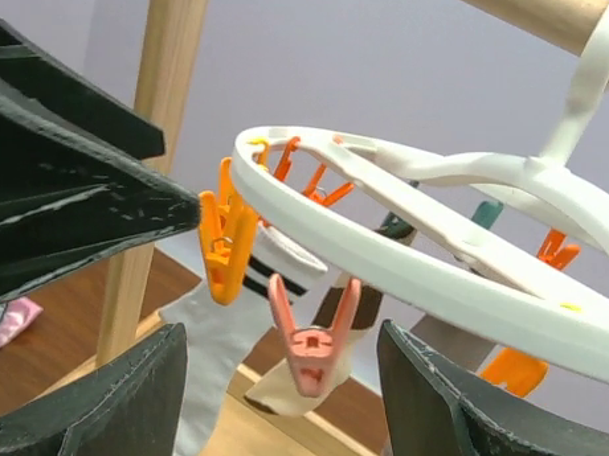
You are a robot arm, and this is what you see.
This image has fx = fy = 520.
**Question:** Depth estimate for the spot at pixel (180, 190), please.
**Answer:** 0.178 metres.

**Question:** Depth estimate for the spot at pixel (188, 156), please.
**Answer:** 0.846 metres.

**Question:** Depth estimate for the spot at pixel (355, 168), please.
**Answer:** 0.309 metres.

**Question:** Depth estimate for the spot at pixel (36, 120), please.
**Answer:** 0.140 metres.

